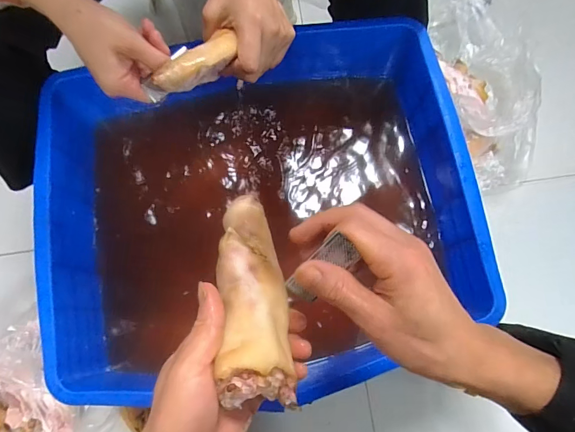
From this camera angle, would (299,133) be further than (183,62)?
Yes

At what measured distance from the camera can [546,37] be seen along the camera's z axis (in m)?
1.019

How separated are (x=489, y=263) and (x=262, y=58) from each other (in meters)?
0.368

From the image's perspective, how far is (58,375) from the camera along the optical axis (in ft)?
1.485

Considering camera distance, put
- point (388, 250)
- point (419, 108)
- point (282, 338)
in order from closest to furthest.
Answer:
point (388, 250), point (282, 338), point (419, 108)

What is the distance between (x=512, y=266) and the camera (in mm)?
1117

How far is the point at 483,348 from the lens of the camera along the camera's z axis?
237 millimetres

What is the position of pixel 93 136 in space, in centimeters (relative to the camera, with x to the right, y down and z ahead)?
(-32.0, -13.0, 62.2)

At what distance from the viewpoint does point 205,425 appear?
23.7 cm

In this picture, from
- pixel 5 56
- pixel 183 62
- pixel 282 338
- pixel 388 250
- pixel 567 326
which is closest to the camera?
pixel 388 250

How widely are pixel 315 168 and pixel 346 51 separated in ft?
0.651

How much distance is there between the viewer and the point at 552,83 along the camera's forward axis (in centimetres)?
102.8

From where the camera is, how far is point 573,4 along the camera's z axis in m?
0.956

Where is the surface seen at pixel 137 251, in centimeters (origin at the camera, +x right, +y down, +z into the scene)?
(-24.5, 5.8, 61.7)

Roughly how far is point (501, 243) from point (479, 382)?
3.432 feet

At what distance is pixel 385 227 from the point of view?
25.8 cm

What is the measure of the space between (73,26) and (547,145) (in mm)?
1154

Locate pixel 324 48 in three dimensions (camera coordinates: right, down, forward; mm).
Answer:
(61, -276, 626)

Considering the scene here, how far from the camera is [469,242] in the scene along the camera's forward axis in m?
0.496

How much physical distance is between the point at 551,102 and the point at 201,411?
119.5 centimetres

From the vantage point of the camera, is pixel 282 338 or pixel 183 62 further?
pixel 183 62

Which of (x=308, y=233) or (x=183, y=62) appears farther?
(x=183, y=62)

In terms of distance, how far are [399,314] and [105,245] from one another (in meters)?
0.527
